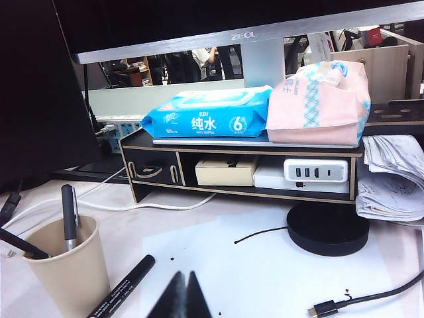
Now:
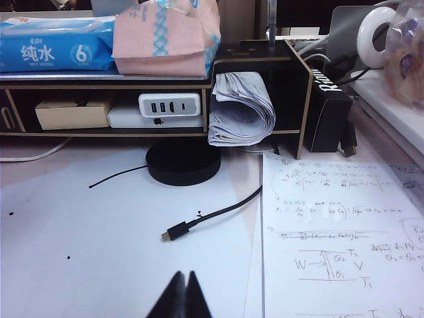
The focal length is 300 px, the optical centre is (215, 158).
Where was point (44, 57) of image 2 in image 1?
[208, 126]
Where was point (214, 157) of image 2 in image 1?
[362, 228]
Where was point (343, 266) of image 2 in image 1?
out of view
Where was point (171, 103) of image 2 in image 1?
[317, 169]
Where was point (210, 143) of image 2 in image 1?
[359, 214]
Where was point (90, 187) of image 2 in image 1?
[235, 242]
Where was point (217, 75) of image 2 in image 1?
[365, 139]
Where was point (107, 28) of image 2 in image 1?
[259, 100]
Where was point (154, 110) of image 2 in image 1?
[298, 175]
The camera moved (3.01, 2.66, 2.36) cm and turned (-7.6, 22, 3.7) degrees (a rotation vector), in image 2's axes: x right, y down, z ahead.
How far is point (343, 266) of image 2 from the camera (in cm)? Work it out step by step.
Match in image 1: out of view, so can't triangulate
Estimated depth ~ 26.7 cm
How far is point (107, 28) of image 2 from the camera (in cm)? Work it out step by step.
Match in image 1: (259, 100)
Lens distortion: small
Corrected for the turn = (259, 100) rotated by (7.6, -22, -3.7) degrees = (136, 56)
Parallax in x = 136 - 107 = 29 px
Pixels from centre = 136 - 215 = -79 px
Depth = (focal length * move right - pixels from centre * move ahead) / parallax = (300 * 3.01 - (-79) * 2.36) / 29 = (903 - (-186.44)) / 29 = 1089.44 / 29 = 37.6 cm
